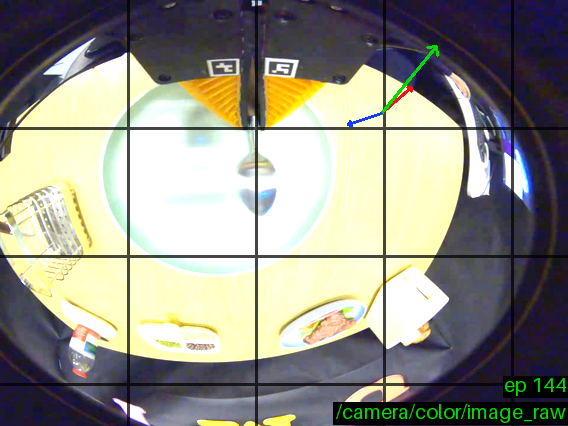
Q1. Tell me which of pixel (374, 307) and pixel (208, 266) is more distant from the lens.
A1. Pixel (374, 307)

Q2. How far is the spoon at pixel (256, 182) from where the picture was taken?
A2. 15.4 cm

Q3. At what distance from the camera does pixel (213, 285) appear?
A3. 21.7 cm

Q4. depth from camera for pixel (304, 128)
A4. 14.8 cm

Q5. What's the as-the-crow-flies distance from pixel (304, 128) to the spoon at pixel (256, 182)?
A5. 6.8 cm

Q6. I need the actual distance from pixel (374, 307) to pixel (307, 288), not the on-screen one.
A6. 25.6 cm

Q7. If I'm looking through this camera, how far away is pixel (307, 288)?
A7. 27.4 cm

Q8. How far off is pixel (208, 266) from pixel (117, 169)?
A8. 13.5 cm

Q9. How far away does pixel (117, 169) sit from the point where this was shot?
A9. 10.8 cm

